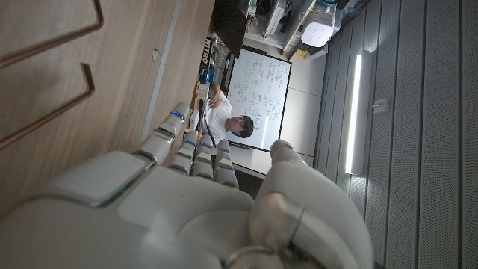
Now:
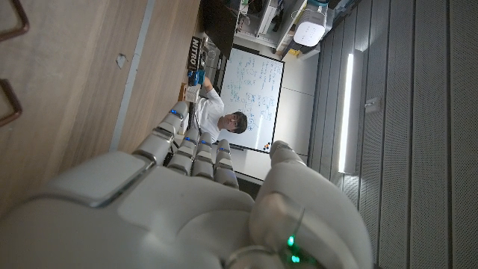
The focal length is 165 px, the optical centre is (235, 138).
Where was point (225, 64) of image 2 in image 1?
[233, 64]
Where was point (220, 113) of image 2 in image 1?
[227, 114]
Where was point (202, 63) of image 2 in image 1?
[212, 63]
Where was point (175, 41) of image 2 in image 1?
[194, 40]
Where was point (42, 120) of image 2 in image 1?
[104, 100]
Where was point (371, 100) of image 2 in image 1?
[380, 101]
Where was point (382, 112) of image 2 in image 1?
[390, 113]
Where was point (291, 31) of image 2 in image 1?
[299, 31]
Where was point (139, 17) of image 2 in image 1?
[169, 17]
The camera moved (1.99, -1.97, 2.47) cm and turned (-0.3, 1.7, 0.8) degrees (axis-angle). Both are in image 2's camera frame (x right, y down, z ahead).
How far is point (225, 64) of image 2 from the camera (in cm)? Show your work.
In image 1: (233, 64)
Lens distortion: small, but non-square pixels can throw off triangulation
Estimated depth: about 208.5 cm
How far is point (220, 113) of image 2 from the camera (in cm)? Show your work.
In image 1: (227, 114)
Lens distortion: small
Corrected for the turn = (227, 114) rotated by (0.3, -1.7, -0.8) degrees = (222, 113)
Shift in x = 222 - 220 = 2 px, too small to triangulate
Estimated depth: about 171.7 cm
